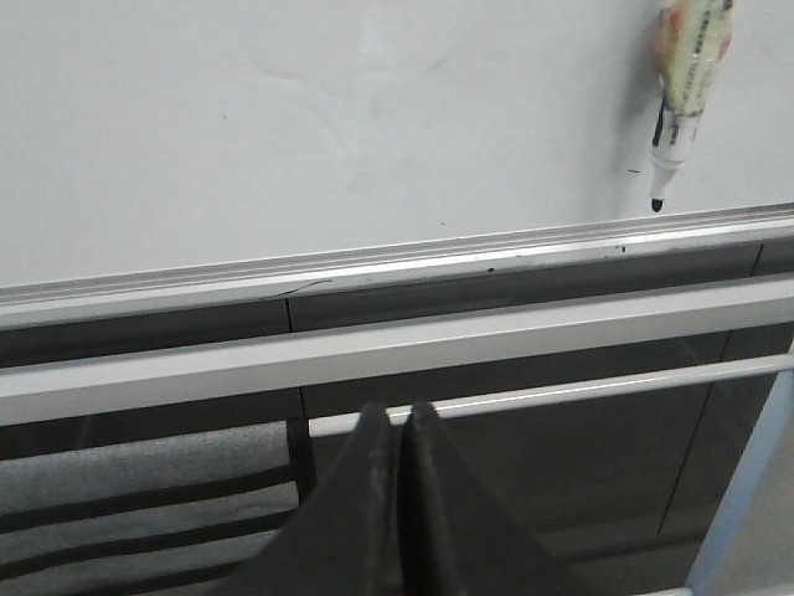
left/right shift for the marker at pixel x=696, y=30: 11 centimeters right
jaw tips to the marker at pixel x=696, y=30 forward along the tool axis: 13 centimeters
